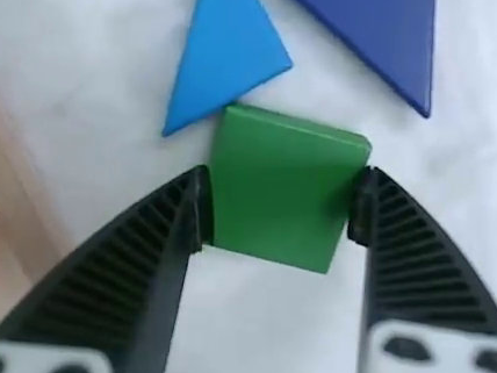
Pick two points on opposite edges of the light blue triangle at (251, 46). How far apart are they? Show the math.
Real span ≈ 2.4 cm
Edges: (188, 30), (289, 57)
Span in pixels = √((289 - 188)² + (57 - 30)²) = 105 px
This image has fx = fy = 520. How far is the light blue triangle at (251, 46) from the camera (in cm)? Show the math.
Distance = focal length × real span / span in pixels = 520 × 2.4 / 105 = 11.9 cm
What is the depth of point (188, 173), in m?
0.122
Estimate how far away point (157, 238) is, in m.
0.103
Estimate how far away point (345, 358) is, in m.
0.143
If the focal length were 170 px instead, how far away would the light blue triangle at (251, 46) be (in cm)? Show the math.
Distance = focal length × real span / span in pixels = 170 × 2.4 / 105 = 3.9 cm
